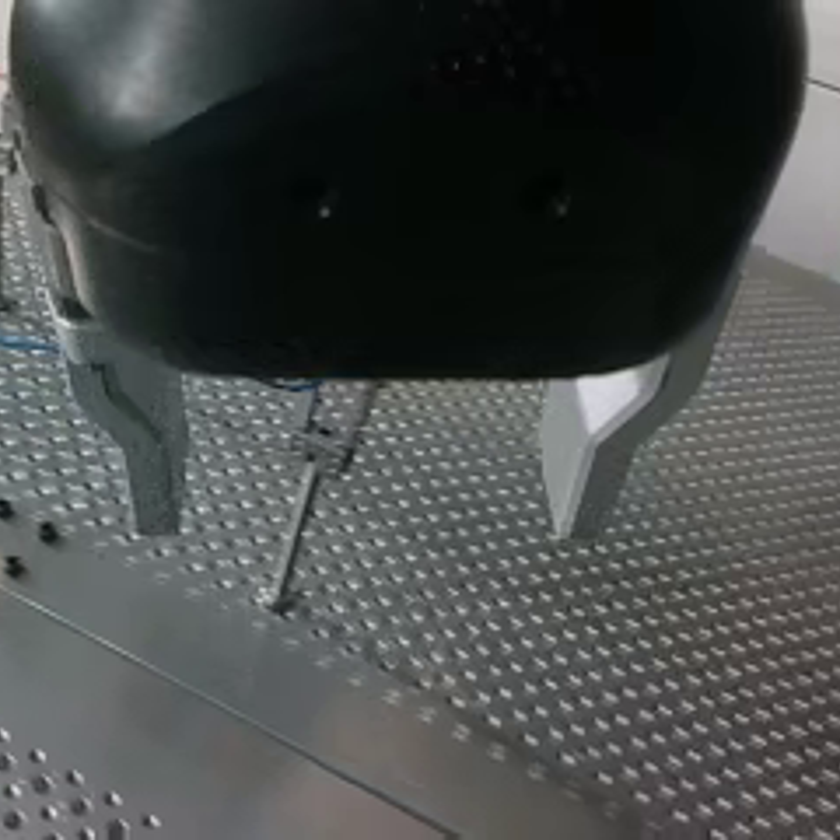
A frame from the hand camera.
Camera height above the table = 444 mm
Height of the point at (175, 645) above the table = 0 mm
